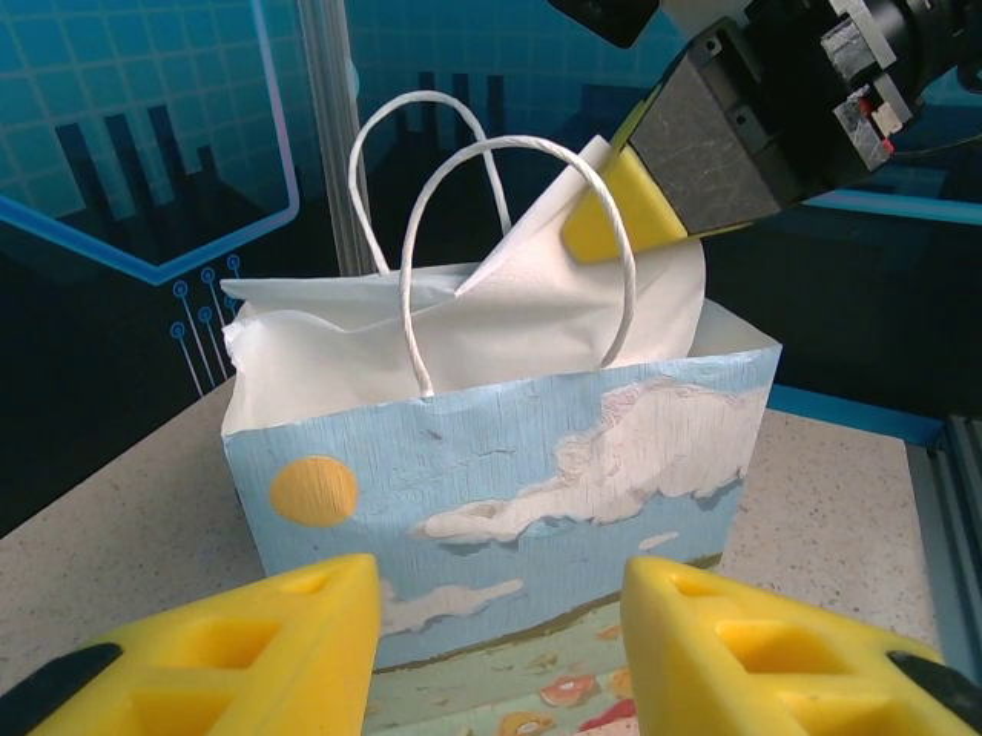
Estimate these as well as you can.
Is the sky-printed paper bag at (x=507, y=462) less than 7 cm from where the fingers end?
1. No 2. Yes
1. No

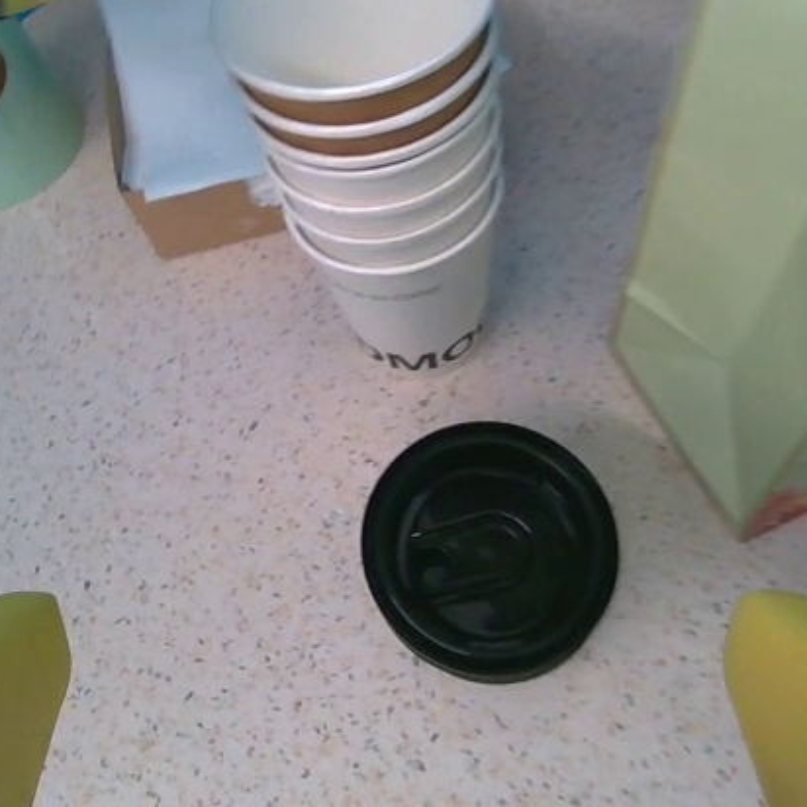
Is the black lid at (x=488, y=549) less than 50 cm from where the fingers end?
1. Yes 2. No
1. Yes

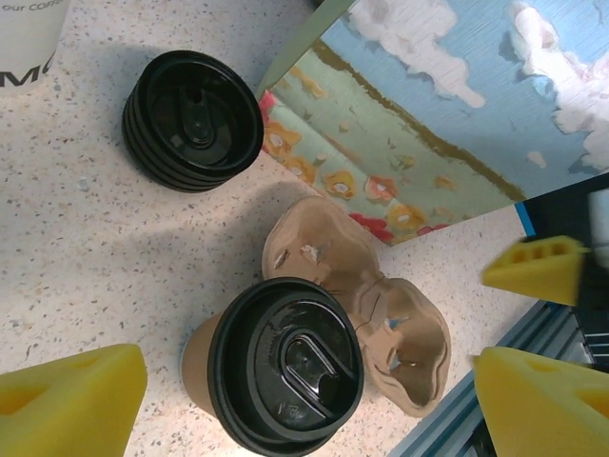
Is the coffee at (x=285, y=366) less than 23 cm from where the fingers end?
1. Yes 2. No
1. Yes

